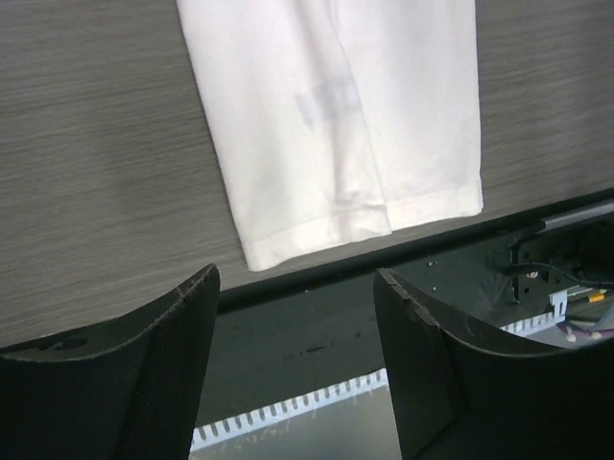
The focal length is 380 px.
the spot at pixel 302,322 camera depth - 13.4 inches
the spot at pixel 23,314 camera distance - 11.0 inches
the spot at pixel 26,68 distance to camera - 9.5 inches
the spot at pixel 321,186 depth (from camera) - 12.1 inches
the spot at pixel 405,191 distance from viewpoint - 13.0 inches
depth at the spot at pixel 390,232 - 12.2 inches
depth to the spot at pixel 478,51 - 12.5 inches
